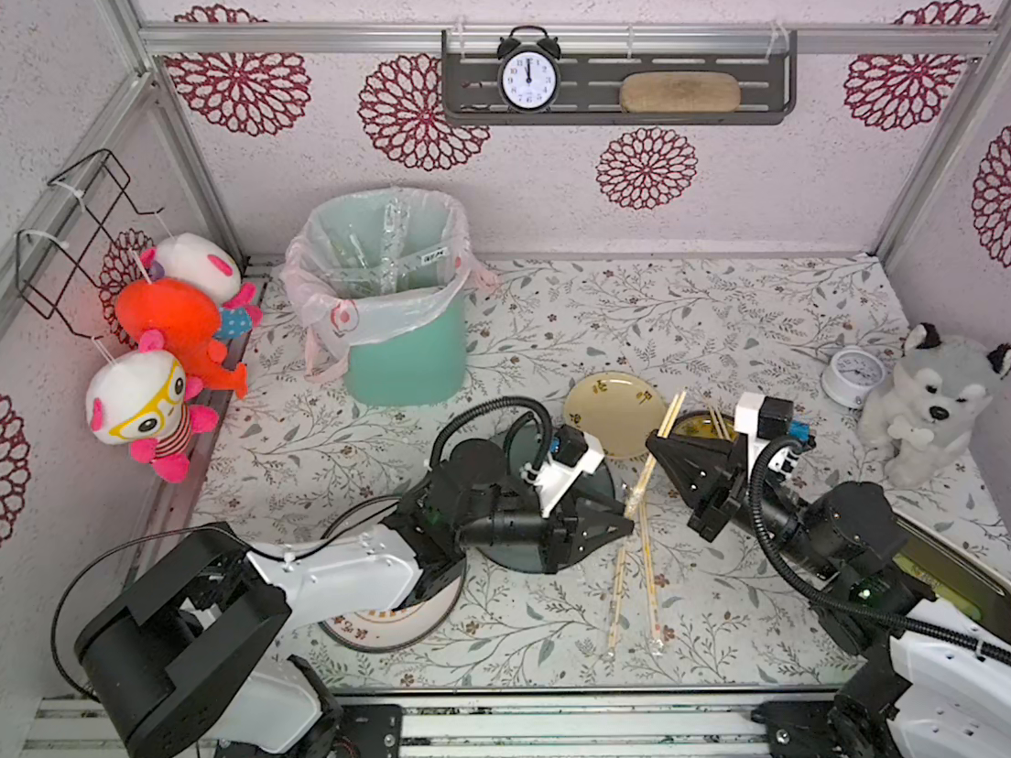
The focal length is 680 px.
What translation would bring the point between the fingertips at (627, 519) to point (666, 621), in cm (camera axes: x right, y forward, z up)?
6.0, 8.8, -15.1
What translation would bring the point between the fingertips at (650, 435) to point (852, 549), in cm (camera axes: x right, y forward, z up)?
15.0, -11.6, -7.7
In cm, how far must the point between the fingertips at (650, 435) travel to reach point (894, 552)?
23.3
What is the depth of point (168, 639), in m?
0.458
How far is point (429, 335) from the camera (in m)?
0.840
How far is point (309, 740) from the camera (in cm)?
65.1
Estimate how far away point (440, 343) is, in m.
0.841
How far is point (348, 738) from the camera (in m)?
0.754
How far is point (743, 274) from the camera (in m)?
1.220
